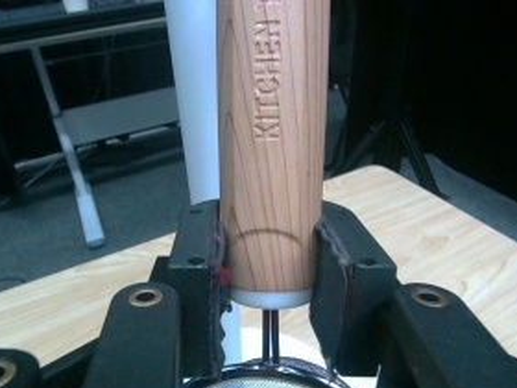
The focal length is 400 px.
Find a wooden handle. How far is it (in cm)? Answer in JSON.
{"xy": [274, 32], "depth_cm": 8.2}
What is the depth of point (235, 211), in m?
0.092
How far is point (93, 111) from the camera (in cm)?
156.3
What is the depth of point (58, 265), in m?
1.431
